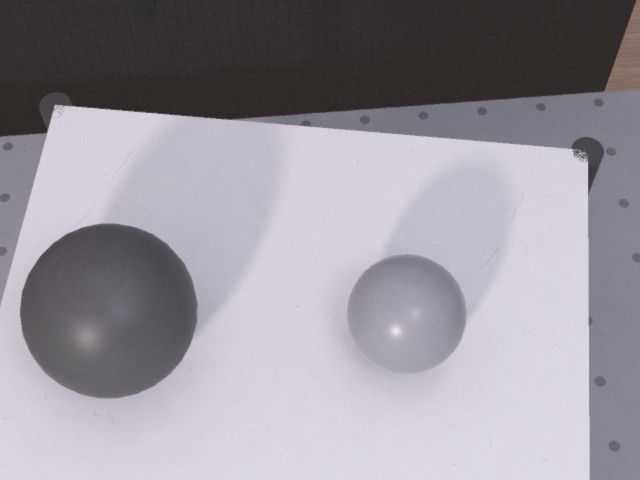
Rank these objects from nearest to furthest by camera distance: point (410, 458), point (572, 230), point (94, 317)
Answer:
1. point (94, 317)
2. point (410, 458)
3. point (572, 230)

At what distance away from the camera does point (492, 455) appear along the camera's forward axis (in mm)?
373

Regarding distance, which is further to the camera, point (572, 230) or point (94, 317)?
point (572, 230)

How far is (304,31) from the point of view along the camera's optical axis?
3.127 feet

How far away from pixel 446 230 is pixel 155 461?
133 millimetres

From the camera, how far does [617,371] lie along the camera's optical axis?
75.8 centimetres

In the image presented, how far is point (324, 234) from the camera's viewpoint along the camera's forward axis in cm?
41.4

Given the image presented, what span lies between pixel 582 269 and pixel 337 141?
4.08 inches

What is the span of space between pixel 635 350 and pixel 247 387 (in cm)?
44.9

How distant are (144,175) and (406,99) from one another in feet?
2.132

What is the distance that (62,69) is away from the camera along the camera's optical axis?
97.0 cm

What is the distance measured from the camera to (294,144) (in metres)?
0.433

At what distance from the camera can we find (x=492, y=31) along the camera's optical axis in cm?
97.4

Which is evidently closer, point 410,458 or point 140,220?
point 410,458

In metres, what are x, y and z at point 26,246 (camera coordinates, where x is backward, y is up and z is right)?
(-0.412, -0.002, -0.107)

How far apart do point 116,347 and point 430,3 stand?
0.653 m

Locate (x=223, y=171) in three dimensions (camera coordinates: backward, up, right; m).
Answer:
(-0.427, 0.026, -0.036)

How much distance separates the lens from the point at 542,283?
403 mm

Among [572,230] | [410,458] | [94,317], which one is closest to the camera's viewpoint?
[94,317]

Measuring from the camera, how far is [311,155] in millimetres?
430

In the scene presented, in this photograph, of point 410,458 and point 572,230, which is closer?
point 410,458

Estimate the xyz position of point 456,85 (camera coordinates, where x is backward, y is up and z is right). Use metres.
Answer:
(-1.038, 0.142, 0.125)

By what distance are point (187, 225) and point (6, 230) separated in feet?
1.431
